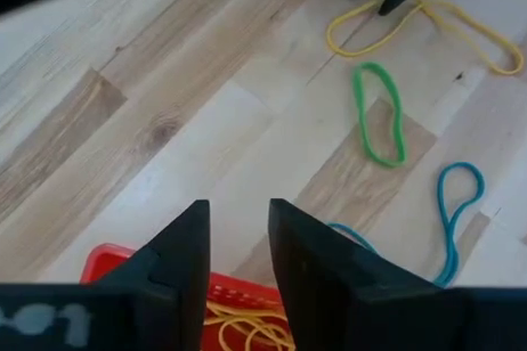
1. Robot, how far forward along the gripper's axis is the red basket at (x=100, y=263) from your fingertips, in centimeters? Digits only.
4.7
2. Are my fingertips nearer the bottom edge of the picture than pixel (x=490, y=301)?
no
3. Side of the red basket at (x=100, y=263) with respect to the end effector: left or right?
left
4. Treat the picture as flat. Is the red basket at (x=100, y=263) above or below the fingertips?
below
